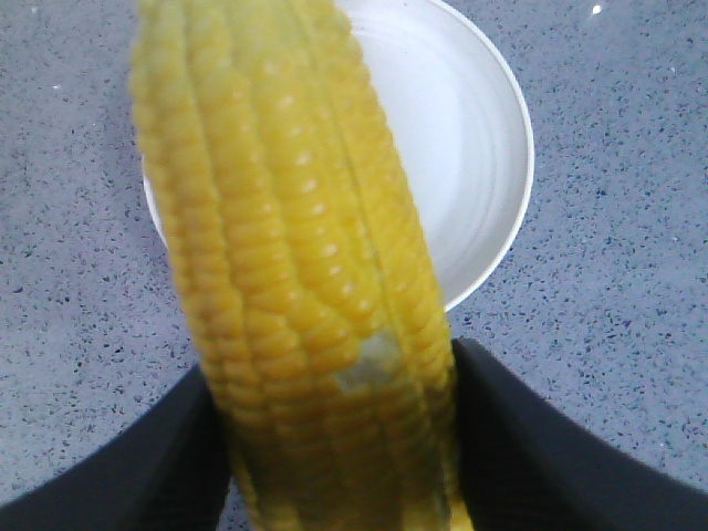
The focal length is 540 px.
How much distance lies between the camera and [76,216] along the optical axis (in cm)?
29.7

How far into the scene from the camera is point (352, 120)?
88 mm

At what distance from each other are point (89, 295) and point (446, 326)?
0.24 meters

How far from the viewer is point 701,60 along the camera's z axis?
12.12 inches

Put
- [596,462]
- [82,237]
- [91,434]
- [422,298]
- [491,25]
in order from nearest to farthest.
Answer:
[596,462]
[422,298]
[91,434]
[82,237]
[491,25]

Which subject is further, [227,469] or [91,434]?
[91,434]

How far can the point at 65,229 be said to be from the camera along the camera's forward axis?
296 mm

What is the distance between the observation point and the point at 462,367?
0.337ft

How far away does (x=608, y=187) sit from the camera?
0.963 feet

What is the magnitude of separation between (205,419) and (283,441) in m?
0.01

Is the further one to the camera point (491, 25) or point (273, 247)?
point (491, 25)

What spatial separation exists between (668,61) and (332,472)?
1.044 ft

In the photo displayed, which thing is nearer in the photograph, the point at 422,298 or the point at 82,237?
the point at 422,298

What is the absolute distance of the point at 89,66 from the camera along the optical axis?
0.32 m

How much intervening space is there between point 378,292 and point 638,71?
29.1 centimetres

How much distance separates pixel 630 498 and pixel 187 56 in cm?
8.3

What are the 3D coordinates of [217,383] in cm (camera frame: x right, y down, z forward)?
(-2.1, 2.4, 9.3)

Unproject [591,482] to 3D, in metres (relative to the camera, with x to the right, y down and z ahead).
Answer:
(0.031, 0.029, 0.067)

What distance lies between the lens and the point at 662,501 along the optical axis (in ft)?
0.21

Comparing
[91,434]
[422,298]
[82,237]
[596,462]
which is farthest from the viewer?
[82,237]

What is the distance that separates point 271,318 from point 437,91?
9.55 inches

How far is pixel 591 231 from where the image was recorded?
0.29m

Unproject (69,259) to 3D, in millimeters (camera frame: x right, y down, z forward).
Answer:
(-145, 9, 292)
